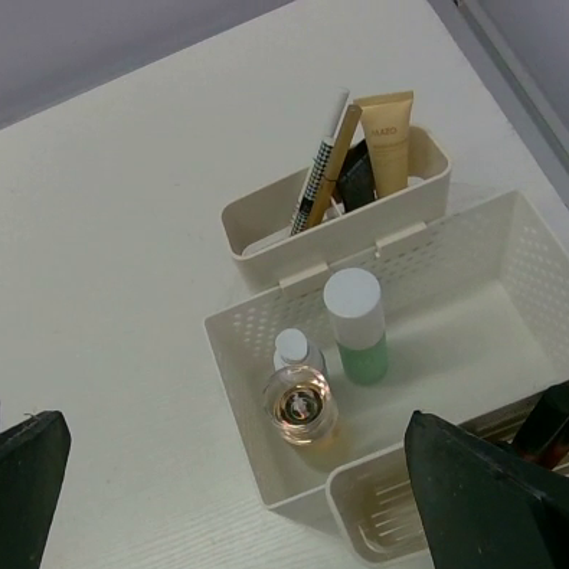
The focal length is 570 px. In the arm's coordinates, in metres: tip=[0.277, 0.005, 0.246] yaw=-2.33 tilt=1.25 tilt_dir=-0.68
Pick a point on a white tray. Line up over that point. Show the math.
White tray: at (494, 317)
Spot straight below the gripper: (314, 497)
Offset right in the picture ≈ 0.120 m
Offset up in the picture ≈ 0.128 m
Picture right, in the arm's axes = (cos(yaw), sin(yaw)) = (cos(-2.33), sin(-2.33)) = (-0.688, -0.725)
Picture up, in the arm's axes = (-sin(yaw), cos(yaw)) = (0.725, -0.688)
Move = offset right × picture right + offset up × picture up = 0.120 × (-0.688, -0.725) + 0.128 × (0.725, -0.688) = (0.010, -0.175) m
Target = tip + move = (0.277, 0.005) + (0.010, -0.175) = (0.287, -0.170) m
Length of the move = √(0.010² + (-0.175)²) = 0.175 m
Lined up to begin with (within 0.02 m)? 0.175 ≥ 0.02, so no
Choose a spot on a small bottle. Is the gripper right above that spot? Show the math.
Small bottle: at (350, 291)
Spot straight below the gripper: (314, 497)
Offset right in the picture ≈ 0.028 m
Offset up in the picture ≈ 0.101 m
Picture right, in the arm's axes = (cos(yaw), sin(yaw)) = (cos(-2.33), sin(-2.33)) = (-0.688, -0.725)
Picture up, in the arm's axes = (-sin(yaw), cos(yaw)) = (0.725, -0.688)
Move = offset right × picture right + offset up × picture up = 0.028 × (-0.688, -0.725) + 0.101 × (0.725, -0.688) = (0.054, -0.090) m
Target = tip + move = (0.277, 0.005) + (0.054, -0.090) = (0.331, -0.085) m
Length of the move = √(0.054² + (-0.090)²) = 0.105 m
Lined up (within 0.02 m)? 0.105 ≥ 0.02, so no
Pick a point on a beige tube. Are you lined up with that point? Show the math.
Beige tube: at (386, 114)
Spot straight below the gripper: (314, 497)
Offset right in the picture ≈ 0.056 m
Offset up in the picture ≈ 0.181 m
Picture right, in the arm's axes = (cos(yaw), sin(yaw)) = (cos(-2.33), sin(-2.33)) = (-0.688, -0.725)
Picture up, in the arm's axes = (-sin(yaw), cos(yaw)) = (0.725, -0.688)
Move = offset right × picture right + offset up × picture up = 0.056 × (-0.688, -0.725) + 0.181 × (0.725, -0.688) = (0.093, -0.165) m
Target = tip + move = (0.277, 0.005) + (0.093, -0.165) = (0.370, -0.160) m
Length of the move = √(0.093² + (-0.165)²) = 0.189 m
Lined up (within 0.02 m)? 0.189 ≥ 0.02, so no
